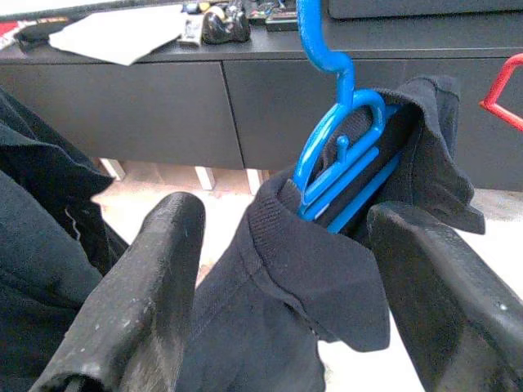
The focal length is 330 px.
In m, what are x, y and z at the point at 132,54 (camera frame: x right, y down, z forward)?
(-0.298, -0.319, 0.743)

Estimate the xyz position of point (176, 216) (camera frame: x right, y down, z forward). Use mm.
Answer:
(-22, 5, 82)

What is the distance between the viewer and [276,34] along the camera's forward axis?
2.421 feet

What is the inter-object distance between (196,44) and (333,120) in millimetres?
713

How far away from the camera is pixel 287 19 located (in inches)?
29.57

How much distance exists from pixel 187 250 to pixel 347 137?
4.39 inches

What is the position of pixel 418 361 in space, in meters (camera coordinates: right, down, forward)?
(0.034, 0.036, 0.072)

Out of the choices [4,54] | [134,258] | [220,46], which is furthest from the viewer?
[4,54]

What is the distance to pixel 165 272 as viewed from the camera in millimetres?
64

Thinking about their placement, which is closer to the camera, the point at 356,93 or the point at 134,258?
the point at 134,258

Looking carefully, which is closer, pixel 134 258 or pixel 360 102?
pixel 134 258

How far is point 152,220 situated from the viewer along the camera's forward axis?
0.264ft

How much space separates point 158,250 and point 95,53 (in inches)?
34.48

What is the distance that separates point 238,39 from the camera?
73.8 cm

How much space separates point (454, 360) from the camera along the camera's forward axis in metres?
0.062

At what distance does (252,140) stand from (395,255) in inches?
31.89

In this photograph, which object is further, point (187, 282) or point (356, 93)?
point (356, 93)

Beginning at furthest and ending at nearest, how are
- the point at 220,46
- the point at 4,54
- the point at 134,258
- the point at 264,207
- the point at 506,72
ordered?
the point at 4,54
the point at 220,46
the point at 506,72
the point at 264,207
the point at 134,258

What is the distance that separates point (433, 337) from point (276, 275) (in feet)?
0.248

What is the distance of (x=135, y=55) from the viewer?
74.5 centimetres

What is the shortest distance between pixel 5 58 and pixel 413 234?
1166 millimetres

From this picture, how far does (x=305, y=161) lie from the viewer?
0.457 feet

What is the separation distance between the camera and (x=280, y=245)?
0.134 meters
